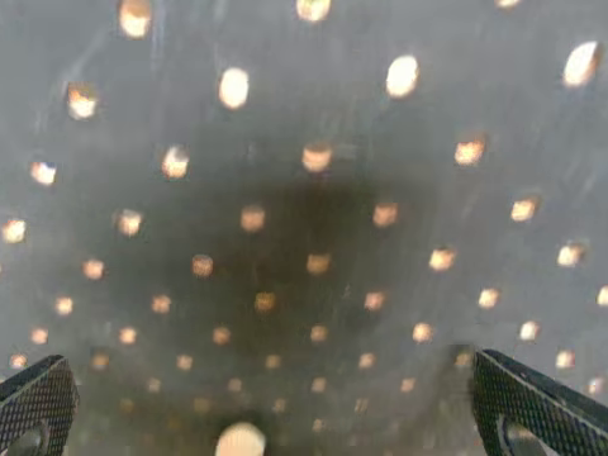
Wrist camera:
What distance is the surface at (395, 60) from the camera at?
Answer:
6.7 centimeters
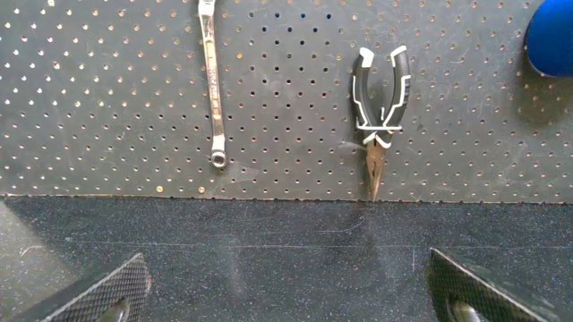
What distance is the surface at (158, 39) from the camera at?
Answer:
29.6 centimeters
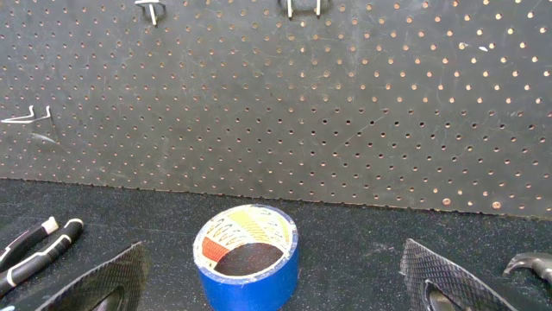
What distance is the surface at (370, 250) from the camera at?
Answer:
29.0 centimeters
